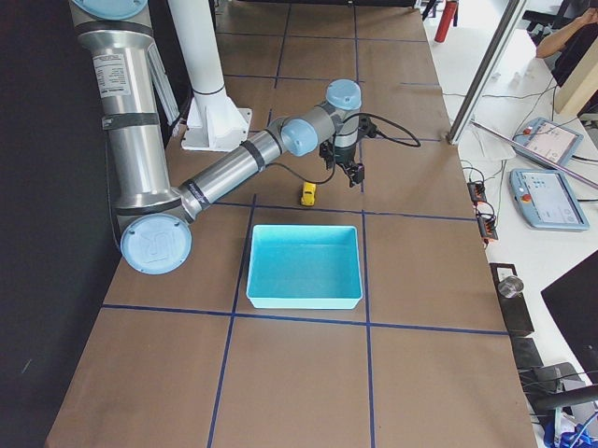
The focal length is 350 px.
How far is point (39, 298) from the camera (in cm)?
90.1
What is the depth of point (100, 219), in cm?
115.9
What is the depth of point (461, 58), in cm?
200.9
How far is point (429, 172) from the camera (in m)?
1.35
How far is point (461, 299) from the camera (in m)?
1.05
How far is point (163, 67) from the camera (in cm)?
127.0
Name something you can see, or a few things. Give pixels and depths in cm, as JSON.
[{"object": "white support column", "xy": [214, 122], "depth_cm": 137.1}, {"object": "red fire extinguisher", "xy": [448, 14], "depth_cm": 196.1}, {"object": "grey aluminium frame post", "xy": [510, 15], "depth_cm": 102.7}, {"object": "black monitor", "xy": [572, 299], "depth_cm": 90.6}, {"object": "silver metal cylinder", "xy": [512, 286], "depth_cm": 109.0}]
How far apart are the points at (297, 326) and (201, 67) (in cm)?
91.9
